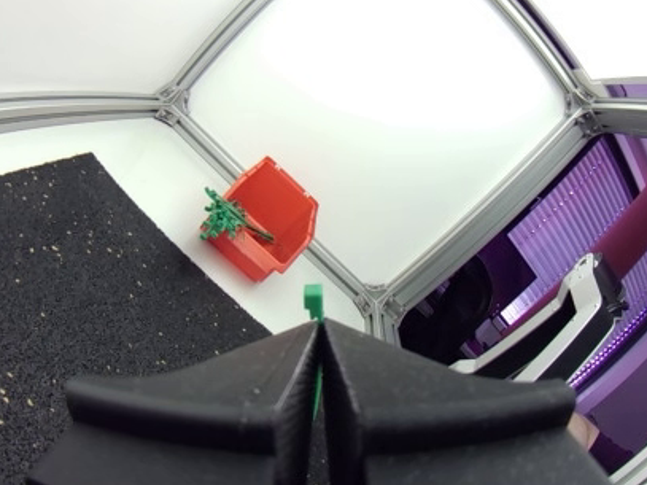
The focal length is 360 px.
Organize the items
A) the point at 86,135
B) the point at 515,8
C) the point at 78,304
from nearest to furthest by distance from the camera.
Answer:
the point at 78,304, the point at 86,135, the point at 515,8

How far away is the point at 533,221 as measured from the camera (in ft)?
8.30

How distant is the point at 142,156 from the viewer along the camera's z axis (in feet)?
1.87

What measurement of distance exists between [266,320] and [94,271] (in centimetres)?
27.3

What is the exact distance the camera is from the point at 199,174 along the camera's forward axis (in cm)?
70.5

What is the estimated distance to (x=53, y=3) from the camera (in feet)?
0.89

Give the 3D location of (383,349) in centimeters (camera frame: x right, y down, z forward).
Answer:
(1.3, 2.4, 7.7)

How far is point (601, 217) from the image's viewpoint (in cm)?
243.4

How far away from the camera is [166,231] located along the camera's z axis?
0.48m

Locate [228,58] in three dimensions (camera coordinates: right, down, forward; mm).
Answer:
(-220, -425, 735)

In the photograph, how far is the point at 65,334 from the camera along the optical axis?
0.24 meters

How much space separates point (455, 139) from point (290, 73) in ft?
1.33

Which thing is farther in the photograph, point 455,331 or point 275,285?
point 455,331

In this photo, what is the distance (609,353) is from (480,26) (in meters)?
3.98

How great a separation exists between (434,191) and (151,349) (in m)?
0.69

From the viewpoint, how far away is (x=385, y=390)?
0.05 meters

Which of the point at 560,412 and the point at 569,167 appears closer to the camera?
the point at 560,412

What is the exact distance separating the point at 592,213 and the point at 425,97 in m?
2.67

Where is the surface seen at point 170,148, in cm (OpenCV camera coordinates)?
(-31.7, -19.4, 68.3)

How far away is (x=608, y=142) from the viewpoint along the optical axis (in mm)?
2211

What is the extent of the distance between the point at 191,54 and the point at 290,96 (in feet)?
0.83

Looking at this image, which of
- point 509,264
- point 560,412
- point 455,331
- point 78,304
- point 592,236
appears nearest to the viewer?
point 560,412

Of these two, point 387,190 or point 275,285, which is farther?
point 387,190
